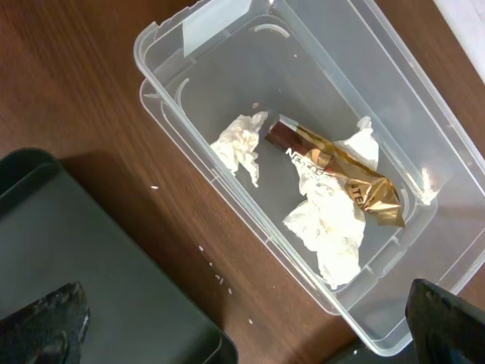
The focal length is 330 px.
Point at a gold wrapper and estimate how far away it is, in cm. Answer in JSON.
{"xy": [372, 191], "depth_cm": 33.0}
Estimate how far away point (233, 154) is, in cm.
31.0
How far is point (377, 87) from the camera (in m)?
0.343
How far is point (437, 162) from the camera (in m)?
0.344
